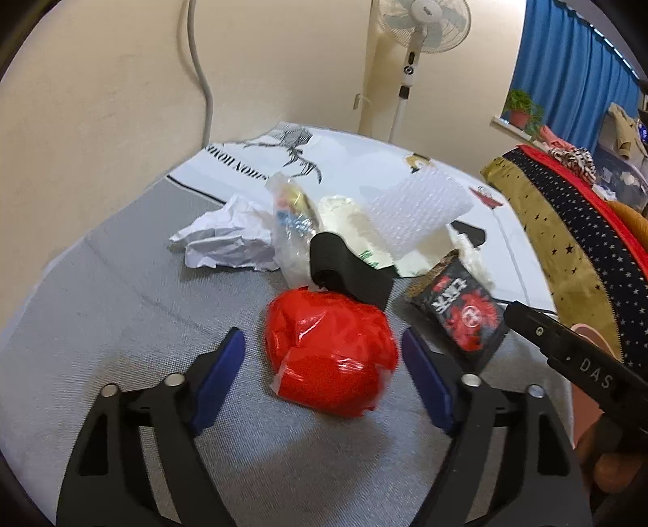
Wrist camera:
Estimate the camera's range to the crinkled red plastic wad. Close to 11.5 centimeters.
Would you say the surface at (331, 354) lies more than 30 centimeters from where the camera is? no
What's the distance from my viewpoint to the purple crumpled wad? No purple crumpled wad in view, so I can't say.
